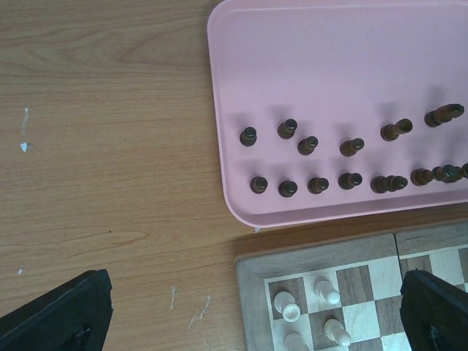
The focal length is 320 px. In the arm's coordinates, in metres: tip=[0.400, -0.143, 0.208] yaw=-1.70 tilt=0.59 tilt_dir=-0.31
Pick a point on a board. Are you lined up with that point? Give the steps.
Board: pixel (460, 258)
Spot straight below the gripper: (230, 244)
Error right in the image ≈ 0.207 m
Error up in the image ≈ -0.013 m
Image right, in the arm's axes = (cos(yaw), sin(yaw)) = (cos(-1.70), sin(-1.70)) = (-0.129, -0.992)
Image up, in the arm's axes = (-sin(yaw), cos(yaw)) = (0.992, -0.129)
Move = error right × image right + error up × image up = 0.207 × (-0.129, -0.992) + (-0.013) × (0.992, -0.129) = (-0.040, -0.204) m
Target = tip + move = (0.400, -0.143) + (-0.040, -0.204) = (0.360, -0.347) m
Length of the move = √((-0.040)² + (-0.204)²) = 0.208 m
Lined up (within 0.02 m)? 0.208 ≥ 0.02, so no
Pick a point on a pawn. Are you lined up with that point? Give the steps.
Pawn: pixel (285, 303)
Spot straight below the gripper: (230, 244)
Error right in the image ≈ 0.042 m
Error up in the image ≈ -0.044 m
Image right, in the arm's axes = (cos(yaw), sin(yaw)) = (cos(-1.70), sin(-1.70)) = (-0.129, -0.992)
Image up, in the arm's axes = (-sin(yaw), cos(yaw)) = (0.992, -0.129)
Move = error right × image right + error up × image up = 0.042 × (-0.129, -0.992) + (-0.044) × (0.992, -0.129) = (-0.049, -0.036) m
Target = tip + move = (0.400, -0.143) + (-0.049, -0.036) = (0.351, -0.179) m
Length of the move = √((-0.049)² + (-0.036)²) = 0.061 m
Lined up (within 0.02 m)? 0.061 ≥ 0.02, so no
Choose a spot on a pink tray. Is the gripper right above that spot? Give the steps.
Pink tray: pixel (343, 64)
Spot straight below the gripper: (230, 244)
Error right in the image ≈ 0.111 m
Error up in the image ≈ 0.177 m
Image right, in the arm's axes = (cos(yaw), sin(yaw)) = (cos(-1.70), sin(-1.70)) = (-0.129, -0.992)
Image up, in the arm's axes = (-sin(yaw), cos(yaw)) = (0.992, -0.129)
Move = error right × image right + error up × image up = 0.111 × (-0.129, -0.992) + 0.177 × (0.992, -0.129) = (0.161, -0.133) m
Target = tip + move = (0.400, -0.143) + (0.161, -0.133) = (0.561, -0.276) m
Length of the move = √(0.161² + (-0.133)²) = 0.209 m
Lined up (within 0.02 m)? 0.209 ≥ 0.02, so no
